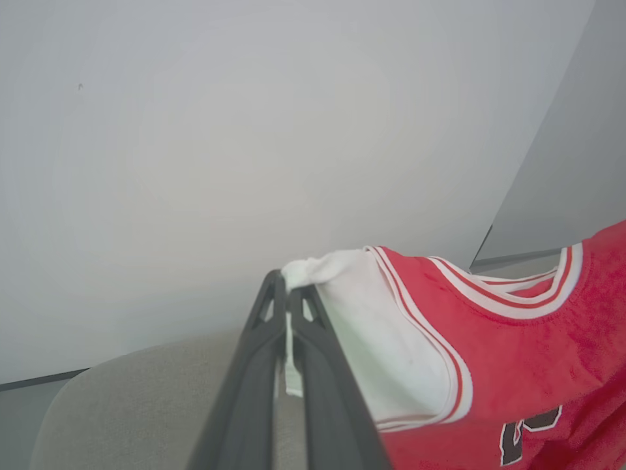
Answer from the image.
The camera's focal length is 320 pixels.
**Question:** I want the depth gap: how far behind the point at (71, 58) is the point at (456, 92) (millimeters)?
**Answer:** 155

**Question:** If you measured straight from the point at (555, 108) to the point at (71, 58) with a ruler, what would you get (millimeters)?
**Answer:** 752

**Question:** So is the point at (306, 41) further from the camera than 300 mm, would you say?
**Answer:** yep

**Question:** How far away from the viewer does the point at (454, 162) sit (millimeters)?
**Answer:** 597

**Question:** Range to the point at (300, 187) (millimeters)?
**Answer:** 550

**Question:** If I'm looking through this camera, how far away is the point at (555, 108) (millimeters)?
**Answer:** 569

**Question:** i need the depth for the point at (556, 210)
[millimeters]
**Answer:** 757

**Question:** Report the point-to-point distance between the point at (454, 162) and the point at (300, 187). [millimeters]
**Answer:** 289

